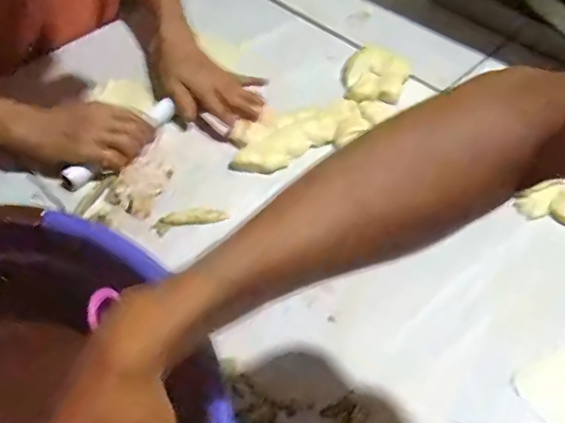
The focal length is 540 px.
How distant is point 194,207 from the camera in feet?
2.15

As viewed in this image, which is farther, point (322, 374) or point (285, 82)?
point (285, 82)

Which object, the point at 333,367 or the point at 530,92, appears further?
the point at 333,367

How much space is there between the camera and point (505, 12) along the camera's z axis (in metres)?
0.91

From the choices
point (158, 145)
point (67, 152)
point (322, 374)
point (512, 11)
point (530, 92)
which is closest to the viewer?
point (530, 92)

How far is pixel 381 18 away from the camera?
93.8 centimetres

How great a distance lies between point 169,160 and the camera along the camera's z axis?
71.0 centimetres

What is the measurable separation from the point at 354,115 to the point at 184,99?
23.4 centimetres

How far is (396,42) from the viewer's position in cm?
92.7

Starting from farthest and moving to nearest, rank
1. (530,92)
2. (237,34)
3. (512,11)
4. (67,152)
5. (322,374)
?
(237,34)
(512,11)
(67,152)
(322,374)
(530,92)

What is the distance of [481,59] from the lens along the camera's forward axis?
0.86m

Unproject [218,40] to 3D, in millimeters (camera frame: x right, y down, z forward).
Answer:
(-118, -317, 1006)

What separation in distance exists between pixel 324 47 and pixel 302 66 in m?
0.05

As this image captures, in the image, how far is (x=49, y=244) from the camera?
1.564ft

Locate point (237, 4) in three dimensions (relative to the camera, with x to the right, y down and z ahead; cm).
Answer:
(-8.1, -37.2, 97.8)

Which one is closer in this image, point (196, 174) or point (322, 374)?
point (322, 374)

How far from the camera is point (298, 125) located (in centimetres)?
72.7

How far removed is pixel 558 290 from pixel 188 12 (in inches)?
30.88

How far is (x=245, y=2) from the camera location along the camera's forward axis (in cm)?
97.4

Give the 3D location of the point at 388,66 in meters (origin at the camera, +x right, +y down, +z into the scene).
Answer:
(0.158, -0.216, 0.815)

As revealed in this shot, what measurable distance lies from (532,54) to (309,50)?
36.7cm

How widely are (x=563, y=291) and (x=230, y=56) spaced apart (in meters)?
0.70

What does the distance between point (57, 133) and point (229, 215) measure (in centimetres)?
23.0
